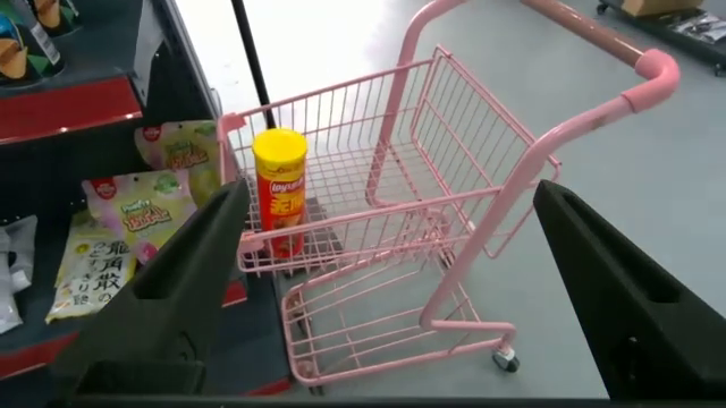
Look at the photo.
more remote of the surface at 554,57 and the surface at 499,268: The surface at 554,57
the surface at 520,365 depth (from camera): 1.03 m
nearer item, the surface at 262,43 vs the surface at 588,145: The surface at 588,145
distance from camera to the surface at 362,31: 2.42 m
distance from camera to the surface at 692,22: 2.17 m
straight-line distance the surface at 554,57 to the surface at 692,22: 0.83 m
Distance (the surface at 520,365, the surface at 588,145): 1.07 m
